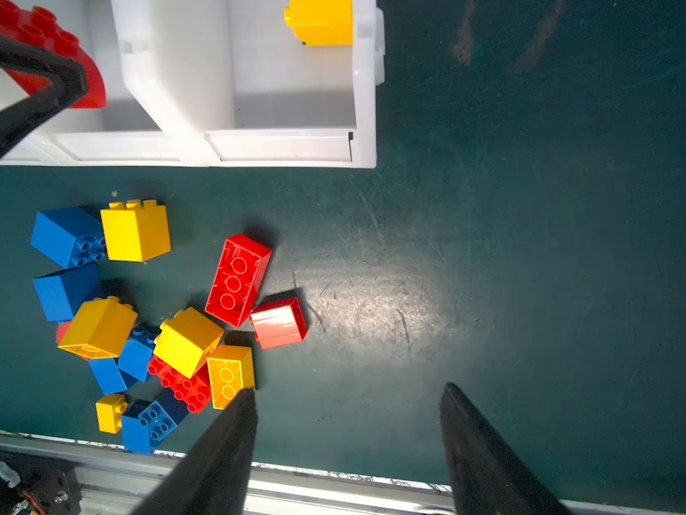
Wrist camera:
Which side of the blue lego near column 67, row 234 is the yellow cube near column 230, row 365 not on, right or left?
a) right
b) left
b)
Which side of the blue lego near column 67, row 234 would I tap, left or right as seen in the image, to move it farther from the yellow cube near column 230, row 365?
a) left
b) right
b)
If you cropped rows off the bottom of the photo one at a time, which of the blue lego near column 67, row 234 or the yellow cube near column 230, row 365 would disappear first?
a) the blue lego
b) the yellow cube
b)
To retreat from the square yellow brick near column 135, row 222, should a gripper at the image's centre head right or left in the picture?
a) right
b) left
a)
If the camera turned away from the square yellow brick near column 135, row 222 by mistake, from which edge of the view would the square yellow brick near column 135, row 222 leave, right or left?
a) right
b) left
b)
